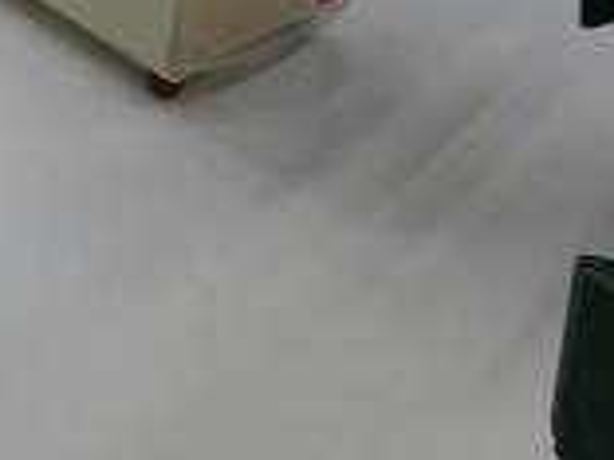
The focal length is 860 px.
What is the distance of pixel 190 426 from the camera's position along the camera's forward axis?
0.242m

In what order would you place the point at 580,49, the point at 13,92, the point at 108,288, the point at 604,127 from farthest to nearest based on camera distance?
the point at 580,49
the point at 604,127
the point at 13,92
the point at 108,288

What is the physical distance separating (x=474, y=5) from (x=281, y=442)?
333mm

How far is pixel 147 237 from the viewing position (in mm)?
296

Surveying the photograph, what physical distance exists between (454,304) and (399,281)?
2.0cm

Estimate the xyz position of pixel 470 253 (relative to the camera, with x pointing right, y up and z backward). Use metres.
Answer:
(0.059, -0.009, -0.333)

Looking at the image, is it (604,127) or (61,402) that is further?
(604,127)

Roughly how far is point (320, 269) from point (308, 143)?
0.248ft

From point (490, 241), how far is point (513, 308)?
3.4 cm

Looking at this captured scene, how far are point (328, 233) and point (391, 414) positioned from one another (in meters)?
0.081

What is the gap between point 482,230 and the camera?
13.54 inches

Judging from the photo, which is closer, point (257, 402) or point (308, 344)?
point (257, 402)

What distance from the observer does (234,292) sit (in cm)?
28.6

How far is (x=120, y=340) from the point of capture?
0.259 metres

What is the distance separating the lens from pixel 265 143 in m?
0.355

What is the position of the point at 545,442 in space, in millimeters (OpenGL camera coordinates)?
(70, -64, -271)

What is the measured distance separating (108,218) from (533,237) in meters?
0.165

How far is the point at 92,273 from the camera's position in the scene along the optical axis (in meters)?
0.277

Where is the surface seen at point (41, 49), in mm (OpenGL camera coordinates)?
(-119, 81, -371)

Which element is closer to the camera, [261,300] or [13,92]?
[261,300]

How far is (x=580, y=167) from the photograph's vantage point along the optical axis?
396 mm

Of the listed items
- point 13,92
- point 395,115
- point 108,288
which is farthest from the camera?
point 395,115

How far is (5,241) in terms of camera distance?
0.910ft
